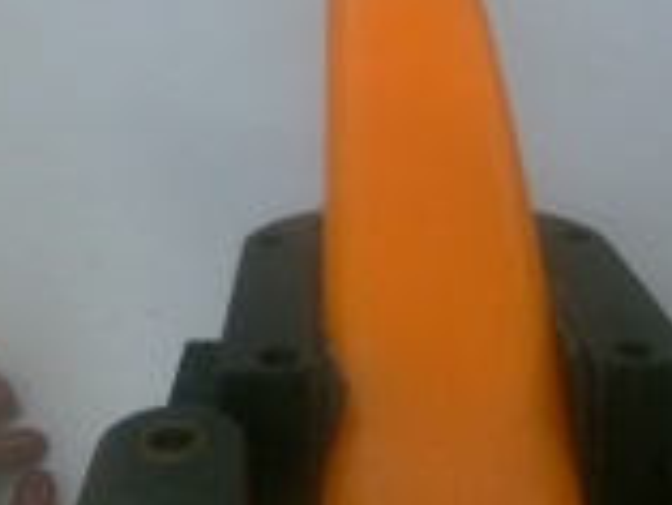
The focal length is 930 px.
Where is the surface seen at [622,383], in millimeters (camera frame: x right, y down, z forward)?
(23, 11, 76)

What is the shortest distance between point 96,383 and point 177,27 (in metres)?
0.125

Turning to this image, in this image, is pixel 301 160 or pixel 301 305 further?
pixel 301 160

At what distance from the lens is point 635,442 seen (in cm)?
7.7

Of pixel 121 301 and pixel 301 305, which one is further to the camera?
pixel 121 301

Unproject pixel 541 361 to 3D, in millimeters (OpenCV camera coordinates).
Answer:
(19, 10, 85)

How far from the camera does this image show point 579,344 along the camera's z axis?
82 mm

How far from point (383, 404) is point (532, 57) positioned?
178mm

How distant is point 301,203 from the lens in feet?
0.698

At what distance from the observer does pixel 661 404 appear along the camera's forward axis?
3.01 inches

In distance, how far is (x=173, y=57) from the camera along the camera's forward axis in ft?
0.843

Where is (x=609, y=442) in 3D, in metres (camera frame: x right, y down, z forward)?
(0.023, 0.016, 0.077)

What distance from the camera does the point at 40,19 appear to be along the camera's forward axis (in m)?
0.278

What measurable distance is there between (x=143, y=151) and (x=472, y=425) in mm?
165

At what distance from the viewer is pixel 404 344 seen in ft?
0.285

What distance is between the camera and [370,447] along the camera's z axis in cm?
8.1

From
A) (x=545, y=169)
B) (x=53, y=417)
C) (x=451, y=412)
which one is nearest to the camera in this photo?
(x=451, y=412)

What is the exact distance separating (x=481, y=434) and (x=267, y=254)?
0.116 feet

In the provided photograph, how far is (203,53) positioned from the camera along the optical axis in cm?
25.8

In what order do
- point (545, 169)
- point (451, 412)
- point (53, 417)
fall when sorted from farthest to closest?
1. point (545, 169)
2. point (53, 417)
3. point (451, 412)

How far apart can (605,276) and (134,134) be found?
0.545ft

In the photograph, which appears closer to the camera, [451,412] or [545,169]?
[451,412]

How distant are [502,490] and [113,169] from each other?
169 millimetres
